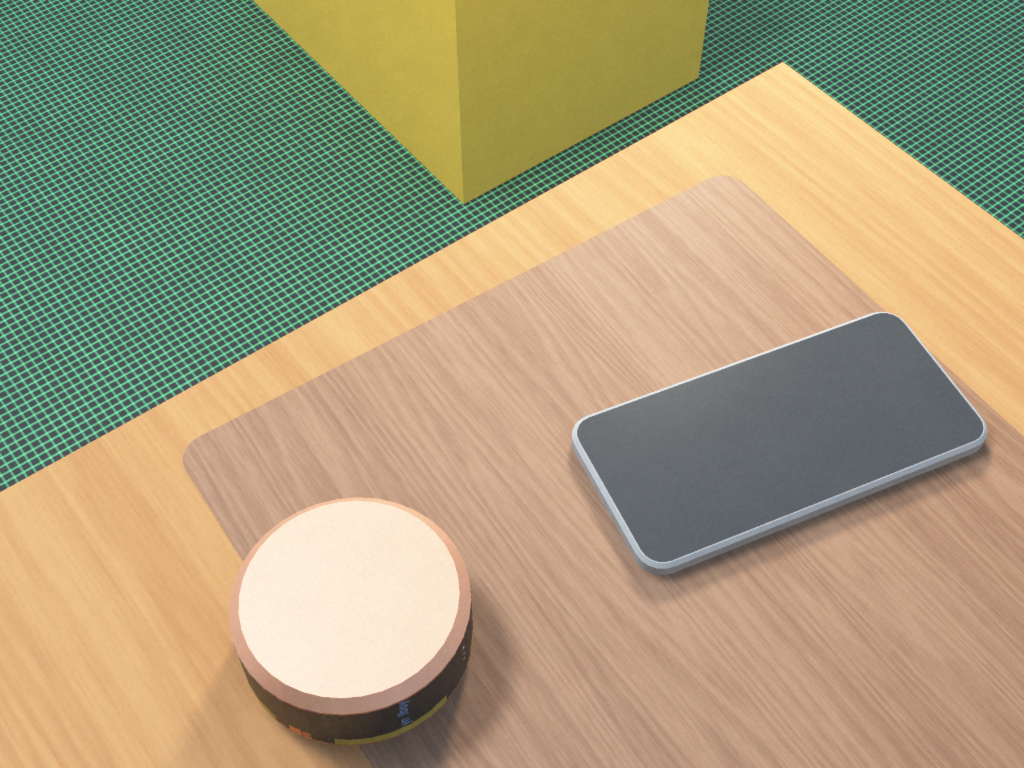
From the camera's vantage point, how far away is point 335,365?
57.2 centimetres

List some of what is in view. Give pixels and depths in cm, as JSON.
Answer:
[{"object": "can", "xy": [353, 620], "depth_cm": 46.0}]

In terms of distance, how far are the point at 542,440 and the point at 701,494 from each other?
0.070 metres

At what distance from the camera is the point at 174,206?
185.4cm

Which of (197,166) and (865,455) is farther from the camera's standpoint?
(197,166)

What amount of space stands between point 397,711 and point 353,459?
124mm

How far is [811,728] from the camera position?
18.61 inches

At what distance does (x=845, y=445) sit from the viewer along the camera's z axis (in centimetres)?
53.6

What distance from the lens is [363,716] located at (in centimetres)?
44.6

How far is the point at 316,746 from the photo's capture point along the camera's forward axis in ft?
1.540

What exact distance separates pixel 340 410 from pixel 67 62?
167.9cm

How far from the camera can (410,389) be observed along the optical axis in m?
0.563

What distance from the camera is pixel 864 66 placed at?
6.662ft

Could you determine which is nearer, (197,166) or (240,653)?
(240,653)

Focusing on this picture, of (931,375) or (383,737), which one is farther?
(931,375)

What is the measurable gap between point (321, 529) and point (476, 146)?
1.355m

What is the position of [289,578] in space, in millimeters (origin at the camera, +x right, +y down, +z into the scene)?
(-78, 69, 470)

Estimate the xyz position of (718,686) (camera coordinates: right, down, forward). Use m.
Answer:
(0.075, 0.109, 0.482)
